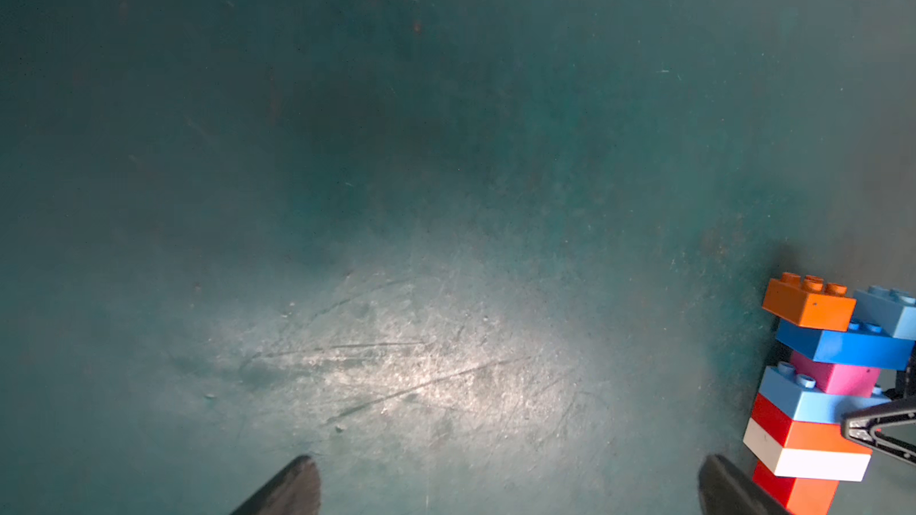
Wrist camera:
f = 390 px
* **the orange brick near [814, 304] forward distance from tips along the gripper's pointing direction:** 5 in
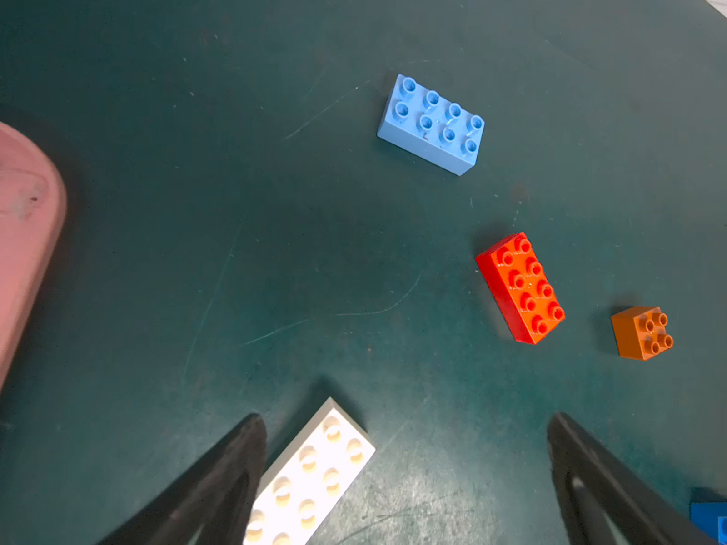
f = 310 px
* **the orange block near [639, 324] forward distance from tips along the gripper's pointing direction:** 5 in
